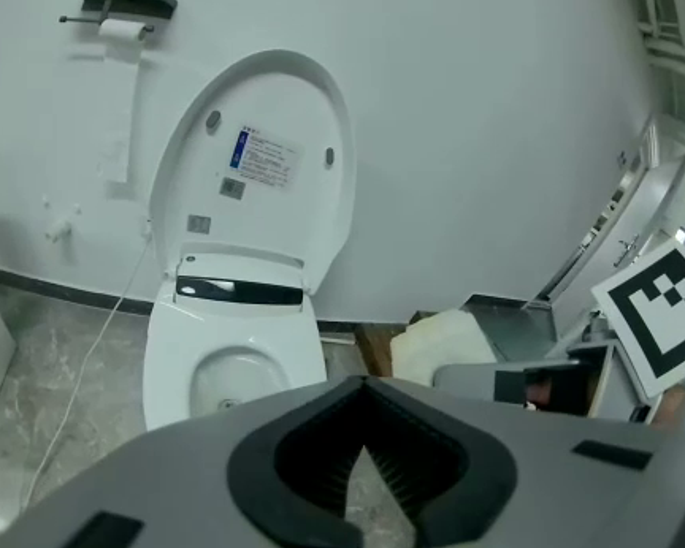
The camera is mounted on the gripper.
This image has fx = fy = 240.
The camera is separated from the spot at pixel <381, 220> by 0.876 m.
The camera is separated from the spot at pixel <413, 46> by 0.498 m.
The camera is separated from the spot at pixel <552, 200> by 1.043 m.
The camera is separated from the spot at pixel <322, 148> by 0.513 m.
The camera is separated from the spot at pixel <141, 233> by 0.660 m.
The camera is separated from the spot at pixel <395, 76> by 0.553 m.
